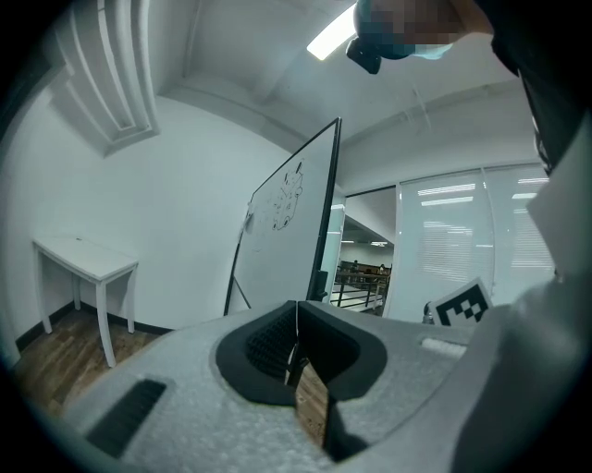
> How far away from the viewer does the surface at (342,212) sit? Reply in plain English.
From the lens, the surface at (342,212) is about 2.35 m away.
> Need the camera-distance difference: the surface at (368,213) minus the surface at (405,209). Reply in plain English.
Along the depth axis, the surface at (368,213) lies beyond the surface at (405,209) by 1.36 m.
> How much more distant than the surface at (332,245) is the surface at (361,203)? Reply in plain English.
Along the optical axis, the surface at (361,203) is offset behind the surface at (332,245) by 0.55 m.
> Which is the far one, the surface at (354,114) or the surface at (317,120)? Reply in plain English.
Of the surface at (354,114) and the surface at (317,120), the more remote from the camera is the surface at (317,120).
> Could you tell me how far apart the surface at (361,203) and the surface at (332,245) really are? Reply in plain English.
Measured in 3D, the distance from the surface at (361,203) to the surface at (332,245) is 1.25 m.
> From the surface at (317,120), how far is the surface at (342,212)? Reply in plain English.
The real-world distance between the surface at (317,120) and the surface at (342,212) is approximately 1.73 m.
